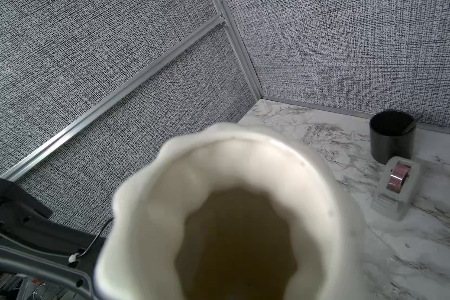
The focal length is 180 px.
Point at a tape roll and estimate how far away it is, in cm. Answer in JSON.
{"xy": [400, 171], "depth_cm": 37.3}
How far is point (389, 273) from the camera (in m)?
0.327
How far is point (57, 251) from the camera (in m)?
0.209
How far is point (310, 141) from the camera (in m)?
0.613
